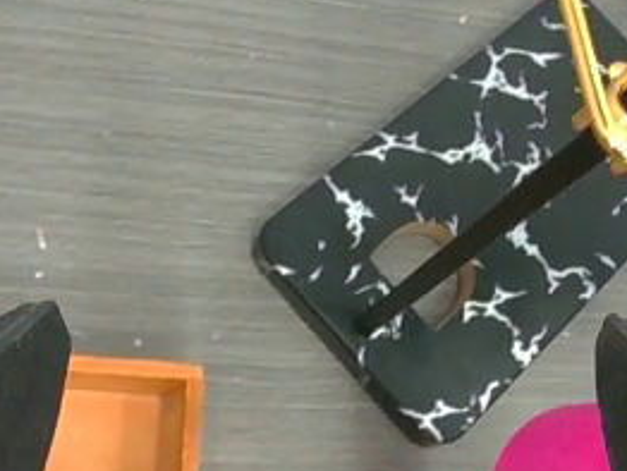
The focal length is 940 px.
How far does the camera sit from the surface at column 32, row 328, in centimetres? Reply in plain English.
=> The surface at column 32, row 328 lies at roughly 13.5 centimetres from the camera.
Looking at this photo, what's the depth of the surface at column 508, row 460, in centimetres? Reply in plain English.
=> Seen from the camera, the surface at column 508, row 460 lies at a depth of 31.7 centimetres.
how far between the surface at column 508, row 460 and the surface at column 96, row 316
(Unit: centimetres) Reply in plain English.
=> Between the surface at column 508, row 460 and the surface at column 96, row 316, the distance is 21.0 centimetres.
Kindly provide the distance between the surface at column 58, row 27 and the surface at column 544, row 139. (Unit: centimetres) Reply in plain English.
=> The real-world distance between the surface at column 58, row 27 and the surface at column 544, row 139 is approximately 26.4 centimetres.
Tell me how far into the scene the surface at column 345, row 355 sits, measured from the camera. (Unit: centimetres) Reply in plain English.
=> The distance from the camera to the surface at column 345, row 355 is 45.1 centimetres.
What's the spatial distance between the surface at column 345, row 355 and the surface at column 32, row 328, in centimetres? Reply in plain English.
=> A straight line from the surface at column 345, row 355 to the surface at column 32, row 328 would be 32.4 centimetres long.
Is it the surface at column 544, row 139 or the surface at column 96, row 316 that's farther from the camera? Reply in plain English.
=> Between the surface at column 544, row 139 and the surface at column 96, row 316, the more distant from the lens is the surface at column 544, row 139.
